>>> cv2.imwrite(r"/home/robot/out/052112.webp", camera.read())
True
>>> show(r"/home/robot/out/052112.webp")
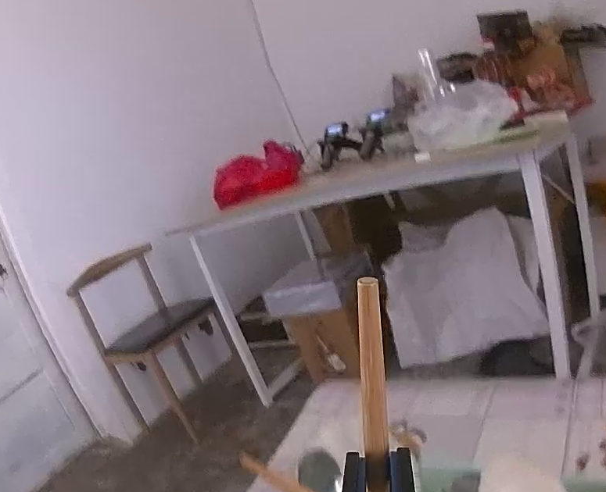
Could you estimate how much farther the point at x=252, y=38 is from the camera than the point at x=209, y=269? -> 0.91 metres
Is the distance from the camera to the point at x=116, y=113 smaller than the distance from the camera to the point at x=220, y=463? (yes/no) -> No
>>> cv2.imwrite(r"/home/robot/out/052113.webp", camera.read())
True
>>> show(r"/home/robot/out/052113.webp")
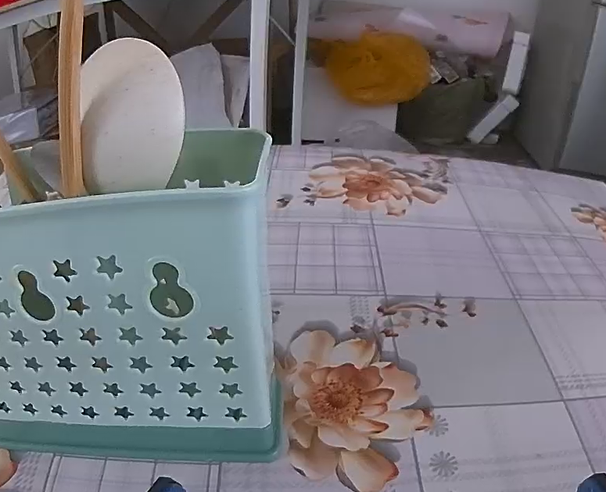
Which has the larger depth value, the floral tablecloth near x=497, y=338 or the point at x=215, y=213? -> The floral tablecloth near x=497, y=338
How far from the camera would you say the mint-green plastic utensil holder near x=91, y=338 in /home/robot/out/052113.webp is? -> 0.18 metres
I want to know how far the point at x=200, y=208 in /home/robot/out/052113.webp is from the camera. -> 0.15 metres
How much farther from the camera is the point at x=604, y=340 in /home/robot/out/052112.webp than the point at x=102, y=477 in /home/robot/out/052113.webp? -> 0.91 metres
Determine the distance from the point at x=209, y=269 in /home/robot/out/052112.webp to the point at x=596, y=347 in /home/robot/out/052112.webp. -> 1.24 metres
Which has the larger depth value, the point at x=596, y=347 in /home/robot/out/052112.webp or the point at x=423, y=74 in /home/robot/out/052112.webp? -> The point at x=423, y=74 in /home/robot/out/052112.webp
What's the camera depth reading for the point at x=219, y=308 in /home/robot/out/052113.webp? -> 0.17 metres
